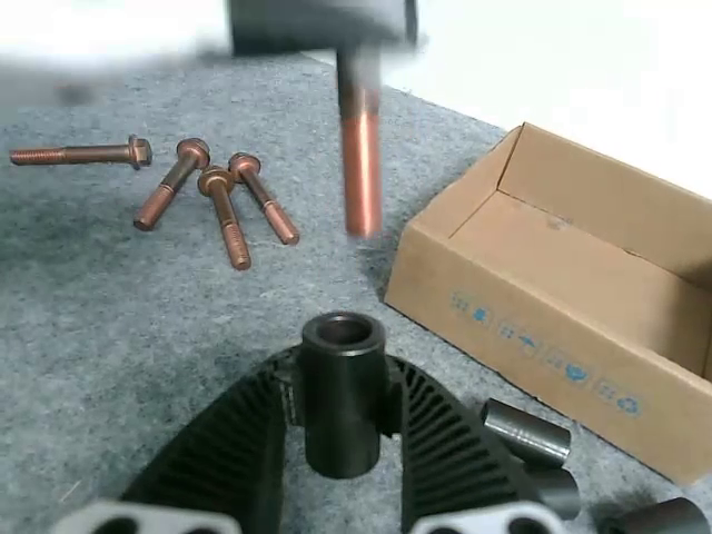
How far back from the lens is the black sleeve at (338, 417), in centimeters?
About 11.3 cm.
How far back from the lens is pixel (385, 208), in centimeters?
About 32.0 cm.
How far back from the lens is pixel (674, 112), in centimeters?
About 37.0 cm.
How far back from the lens is pixel (282, 382), in centimeters?
About 11.1 cm.
